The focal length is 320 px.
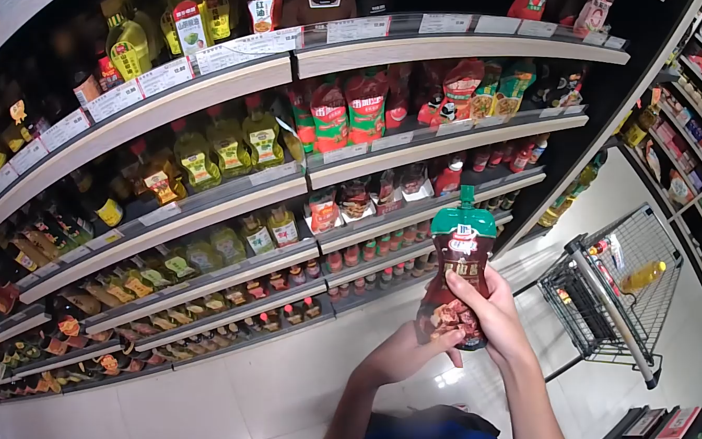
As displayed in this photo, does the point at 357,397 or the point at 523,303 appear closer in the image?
the point at 357,397

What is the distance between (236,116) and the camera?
603mm

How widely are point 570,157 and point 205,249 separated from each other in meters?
1.257

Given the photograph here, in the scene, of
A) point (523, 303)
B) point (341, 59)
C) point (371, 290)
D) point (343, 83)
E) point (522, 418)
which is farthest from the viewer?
point (523, 303)

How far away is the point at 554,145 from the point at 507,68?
0.579 meters

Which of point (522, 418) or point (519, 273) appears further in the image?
point (519, 273)

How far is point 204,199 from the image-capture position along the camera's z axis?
2.004 feet

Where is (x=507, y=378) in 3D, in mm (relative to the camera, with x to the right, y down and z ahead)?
(190, 201, 331)

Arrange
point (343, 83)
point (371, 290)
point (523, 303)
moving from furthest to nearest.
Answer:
point (523, 303) > point (371, 290) > point (343, 83)

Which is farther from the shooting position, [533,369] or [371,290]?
[371,290]

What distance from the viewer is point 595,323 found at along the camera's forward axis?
2.913ft

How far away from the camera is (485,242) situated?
1.139 feet

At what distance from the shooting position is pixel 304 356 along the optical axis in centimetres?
145.1

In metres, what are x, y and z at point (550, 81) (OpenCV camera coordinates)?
(0.539, -0.400, 0.711)

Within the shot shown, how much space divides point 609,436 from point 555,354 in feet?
2.413

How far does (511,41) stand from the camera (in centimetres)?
47.7

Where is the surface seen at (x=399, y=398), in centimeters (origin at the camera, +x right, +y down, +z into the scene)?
(23.1, 96.7, 152.9)

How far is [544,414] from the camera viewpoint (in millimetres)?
302

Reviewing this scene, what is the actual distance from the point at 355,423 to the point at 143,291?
31.18 inches

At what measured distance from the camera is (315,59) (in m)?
0.410

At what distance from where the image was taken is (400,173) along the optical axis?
95.6cm

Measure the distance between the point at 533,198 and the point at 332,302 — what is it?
41.48 inches

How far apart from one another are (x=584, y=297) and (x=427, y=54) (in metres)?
1.009
